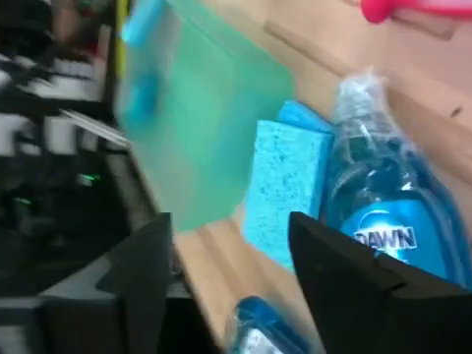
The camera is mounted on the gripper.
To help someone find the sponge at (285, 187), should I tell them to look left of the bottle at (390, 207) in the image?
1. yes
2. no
1.
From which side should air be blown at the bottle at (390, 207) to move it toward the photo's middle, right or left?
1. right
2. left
1.
